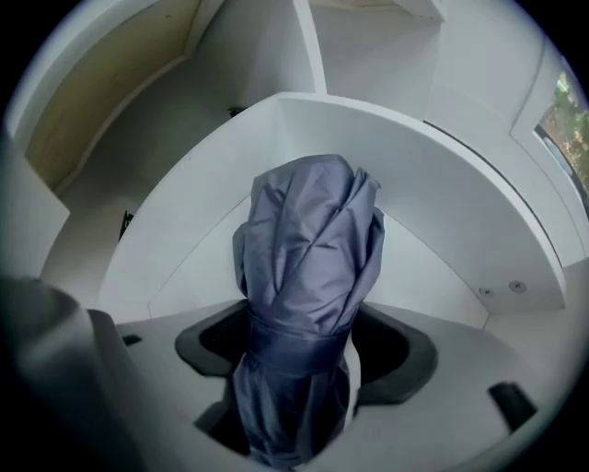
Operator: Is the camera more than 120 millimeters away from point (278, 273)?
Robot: nope
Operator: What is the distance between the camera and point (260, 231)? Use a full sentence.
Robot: The depth of point (260, 231) is 71 millimeters.
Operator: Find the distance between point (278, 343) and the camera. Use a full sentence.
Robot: Point (278, 343) sits 60 millimeters from the camera.
